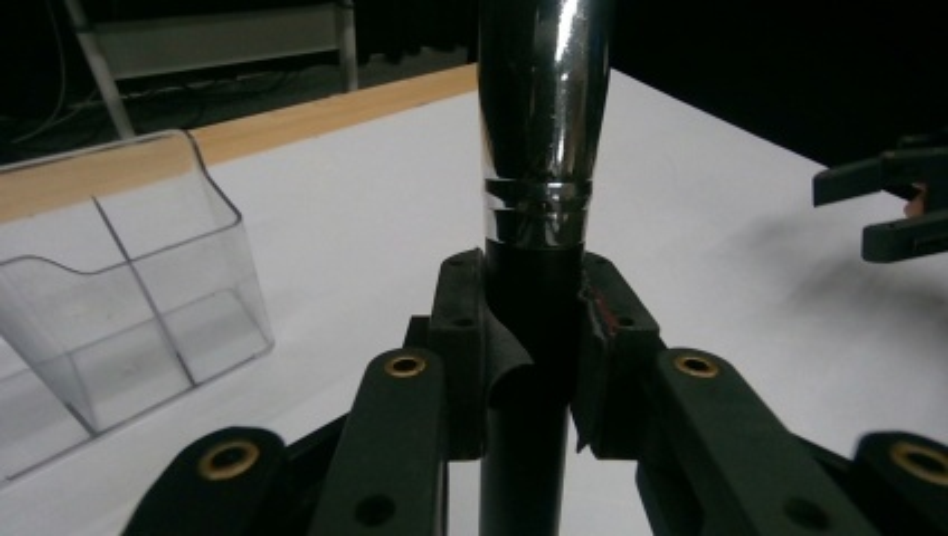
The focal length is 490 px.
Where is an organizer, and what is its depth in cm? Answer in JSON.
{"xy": [133, 313], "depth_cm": 18.8}
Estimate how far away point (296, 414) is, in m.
0.231
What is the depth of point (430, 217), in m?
0.355
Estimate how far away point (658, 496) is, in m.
0.070
